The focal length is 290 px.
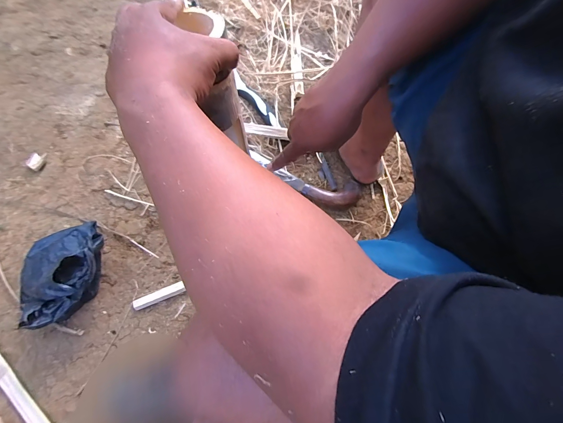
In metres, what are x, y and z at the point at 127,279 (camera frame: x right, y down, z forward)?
(-0.347, 0.154, 0.655)

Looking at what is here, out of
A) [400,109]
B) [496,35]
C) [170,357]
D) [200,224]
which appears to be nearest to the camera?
[200,224]

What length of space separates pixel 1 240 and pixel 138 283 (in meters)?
0.36

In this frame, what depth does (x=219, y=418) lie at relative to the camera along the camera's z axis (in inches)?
7.06

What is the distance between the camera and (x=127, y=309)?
2.086ft

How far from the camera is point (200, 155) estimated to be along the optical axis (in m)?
0.17

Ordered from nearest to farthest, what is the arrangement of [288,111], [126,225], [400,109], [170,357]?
[400,109] < [170,357] < [126,225] < [288,111]

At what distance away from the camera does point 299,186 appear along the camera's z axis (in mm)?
713

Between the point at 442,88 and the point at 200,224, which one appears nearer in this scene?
the point at 200,224

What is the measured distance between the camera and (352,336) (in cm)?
10.9

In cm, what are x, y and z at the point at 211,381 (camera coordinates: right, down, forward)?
(-4.4, 10.5, 18.0)

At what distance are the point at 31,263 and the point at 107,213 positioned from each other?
0.17 meters

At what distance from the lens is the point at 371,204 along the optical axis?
0.70 meters

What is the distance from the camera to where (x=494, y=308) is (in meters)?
0.10

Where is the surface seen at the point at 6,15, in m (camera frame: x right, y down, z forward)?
(-0.884, -0.628, 0.932)

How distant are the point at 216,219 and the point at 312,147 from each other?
0.26 metres

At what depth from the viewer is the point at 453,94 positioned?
239mm

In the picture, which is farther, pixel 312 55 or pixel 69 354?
pixel 312 55

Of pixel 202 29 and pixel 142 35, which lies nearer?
pixel 142 35

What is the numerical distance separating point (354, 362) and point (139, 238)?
26.88 inches

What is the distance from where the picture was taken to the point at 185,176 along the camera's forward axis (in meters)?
0.17

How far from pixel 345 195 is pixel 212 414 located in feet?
1.86

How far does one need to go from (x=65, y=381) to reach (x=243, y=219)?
0.70m
